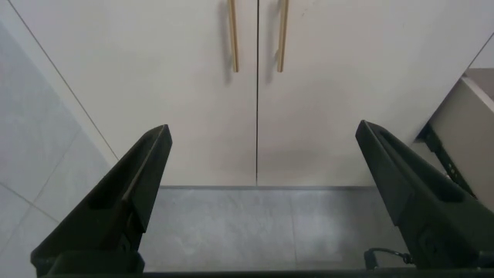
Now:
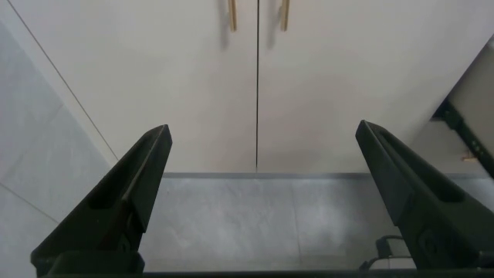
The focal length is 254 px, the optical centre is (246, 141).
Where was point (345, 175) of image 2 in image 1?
[340, 187]
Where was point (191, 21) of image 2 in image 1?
[200, 62]
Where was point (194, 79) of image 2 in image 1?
[201, 108]
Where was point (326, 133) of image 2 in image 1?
[320, 152]
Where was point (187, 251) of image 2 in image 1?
[192, 258]
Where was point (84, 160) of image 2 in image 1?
[100, 176]
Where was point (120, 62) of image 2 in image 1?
[135, 94]
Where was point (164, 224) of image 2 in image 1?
[171, 232]
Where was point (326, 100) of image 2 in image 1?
[320, 124]
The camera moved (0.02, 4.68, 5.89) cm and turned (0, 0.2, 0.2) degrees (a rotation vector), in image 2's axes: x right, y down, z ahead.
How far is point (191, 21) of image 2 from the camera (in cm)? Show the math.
Same point in image 1: (200, 62)
Lens distortion: small
Corrected for the turn = (200, 62) rotated by (0, -0.2, -0.2) degrees = (199, 62)
Disparity in y = 62 - 21 = 41 px
Pixels from centre = 62 - 141 = -79 px
Depth = (focal length * move down - pixels from centre * move ahead) / disparity = (254 * 4.68 - (-79) * 5.89) / 41 = (1188.72 - (-465.31)) / 41 = 1654.03 / 41 = 40.3 cm
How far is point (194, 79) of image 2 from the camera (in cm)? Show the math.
Same point in image 1: (201, 108)
Lens distortion: small
Corrected for the turn = (201, 108) rotated by (0, -0.2, -0.2) degrees = (200, 108)
Disparity in y = 108 - 79 = 29 px
Pixels from centre = 108 - 141 = -33 px
Depth = (focal length * move down - pixels from centre * move ahead) / disparity = (254 * 4.68 - (-33) * 5.89) / 29 = (1188.72 - (-194.37)) / 29 = 1383.09 / 29 = 47.7 cm
